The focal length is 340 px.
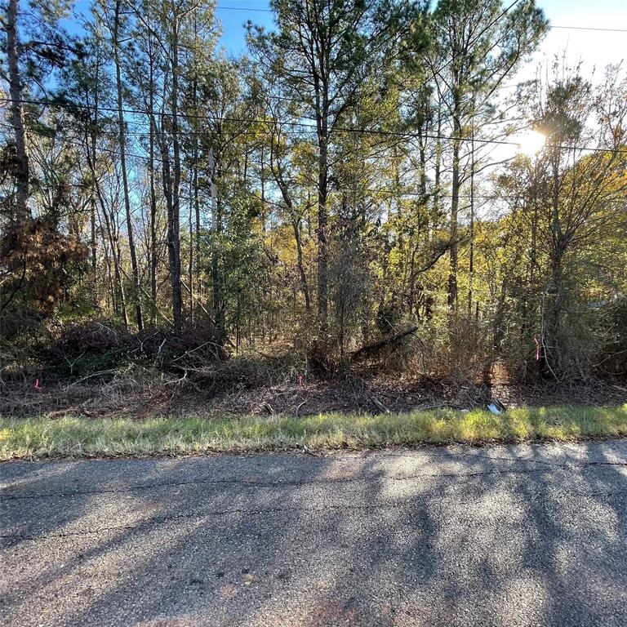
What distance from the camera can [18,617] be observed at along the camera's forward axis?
155 cm

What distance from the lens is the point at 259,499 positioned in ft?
8.20

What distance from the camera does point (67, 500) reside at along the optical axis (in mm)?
2467

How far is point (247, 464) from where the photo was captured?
10.1 feet

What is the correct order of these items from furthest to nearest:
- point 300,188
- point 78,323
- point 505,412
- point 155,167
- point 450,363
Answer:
1. point 155,167
2. point 300,188
3. point 78,323
4. point 450,363
5. point 505,412

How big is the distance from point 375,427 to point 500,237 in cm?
582

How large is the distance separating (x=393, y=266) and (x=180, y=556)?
300 inches

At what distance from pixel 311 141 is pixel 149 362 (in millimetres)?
7653

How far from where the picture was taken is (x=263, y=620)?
61.4 inches

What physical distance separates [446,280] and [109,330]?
8841 mm

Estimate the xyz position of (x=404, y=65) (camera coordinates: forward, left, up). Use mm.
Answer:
(9609, -2593, 7057)

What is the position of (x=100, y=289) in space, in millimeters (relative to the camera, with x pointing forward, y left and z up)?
(11891, 7524, 849)

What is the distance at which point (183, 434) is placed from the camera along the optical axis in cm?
378

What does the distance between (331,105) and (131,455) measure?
1027cm

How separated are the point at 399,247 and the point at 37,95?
11641 mm

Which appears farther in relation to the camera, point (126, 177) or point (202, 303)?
point (126, 177)

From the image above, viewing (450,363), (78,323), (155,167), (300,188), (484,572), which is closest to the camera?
(484,572)

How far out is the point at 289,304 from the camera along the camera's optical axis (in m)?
7.47

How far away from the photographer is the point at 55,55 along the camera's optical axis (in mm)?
9914

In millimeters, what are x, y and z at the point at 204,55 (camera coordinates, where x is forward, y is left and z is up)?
(10922, 3528, 8338)

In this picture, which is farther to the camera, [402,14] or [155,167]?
[155,167]

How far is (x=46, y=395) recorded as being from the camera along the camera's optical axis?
6.17 m

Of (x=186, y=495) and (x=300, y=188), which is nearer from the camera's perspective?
(x=186, y=495)
